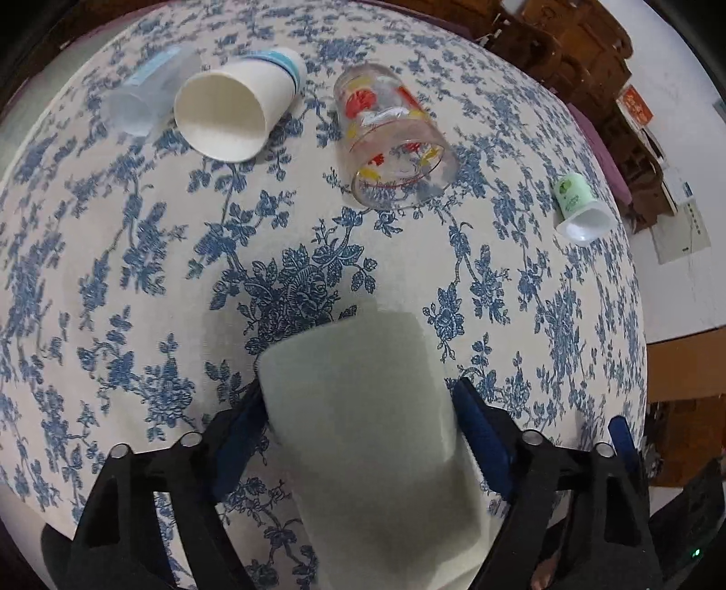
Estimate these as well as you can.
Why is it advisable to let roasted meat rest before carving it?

Resting allows the meat to retain more of its juices when it is carved.

Could you check which is nearer to the camera, the white paper cup at (236, 114) or the pale cream cup at (377, 436)? Answer in JSON.

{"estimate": "pale cream cup"}

Is the small green cup at (579, 207) less than 140 millimeters from the camera? Answer in JSON.

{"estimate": false}

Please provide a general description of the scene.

A black gripper holds a plain, pale object above a table with a floral surface. Several cups and a decorated glass lie on their sides across the table. Wooden furniture and a white wall are visible in the background.

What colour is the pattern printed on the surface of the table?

The printed pattern is blue.

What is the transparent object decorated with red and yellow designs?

A drinking glass.

does the surface at (456, 199) sit closer to the lens than the surface at (185, 287) does
Answer in JSON.

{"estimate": false}

